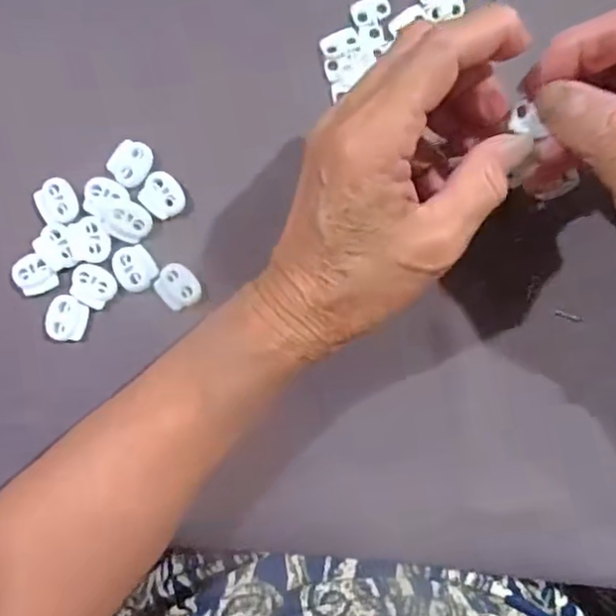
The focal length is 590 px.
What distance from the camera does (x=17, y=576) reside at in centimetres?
22.5

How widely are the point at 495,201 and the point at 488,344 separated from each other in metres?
0.086

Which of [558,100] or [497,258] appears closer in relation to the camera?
[558,100]

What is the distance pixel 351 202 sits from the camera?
8.23 inches

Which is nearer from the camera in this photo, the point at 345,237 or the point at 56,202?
the point at 345,237

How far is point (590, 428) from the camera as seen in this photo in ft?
0.918

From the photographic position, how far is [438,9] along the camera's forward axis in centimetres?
29.2

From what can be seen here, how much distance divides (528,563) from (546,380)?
0.090 meters

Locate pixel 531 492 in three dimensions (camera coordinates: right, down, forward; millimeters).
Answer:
(107, 89, 284)

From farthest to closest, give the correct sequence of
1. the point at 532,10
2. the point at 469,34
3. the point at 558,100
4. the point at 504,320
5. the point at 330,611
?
the point at 532,10, the point at 504,320, the point at 330,611, the point at 558,100, the point at 469,34

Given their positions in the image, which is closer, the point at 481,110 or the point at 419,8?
the point at 481,110

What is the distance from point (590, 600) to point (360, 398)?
0.214 m

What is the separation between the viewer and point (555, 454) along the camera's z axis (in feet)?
0.922

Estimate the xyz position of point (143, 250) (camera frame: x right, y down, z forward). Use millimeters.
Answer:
(-80, -28, 285)

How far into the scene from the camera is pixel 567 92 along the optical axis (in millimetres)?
228

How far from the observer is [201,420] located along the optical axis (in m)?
0.232

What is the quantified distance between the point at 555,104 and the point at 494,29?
4.3 centimetres

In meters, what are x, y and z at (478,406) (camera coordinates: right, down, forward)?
(0.082, 0.048, 0.286)

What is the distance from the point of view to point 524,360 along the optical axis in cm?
28.4

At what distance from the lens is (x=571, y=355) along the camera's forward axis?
0.938 feet

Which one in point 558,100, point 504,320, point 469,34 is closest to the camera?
point 469,34

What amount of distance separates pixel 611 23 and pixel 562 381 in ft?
0.496
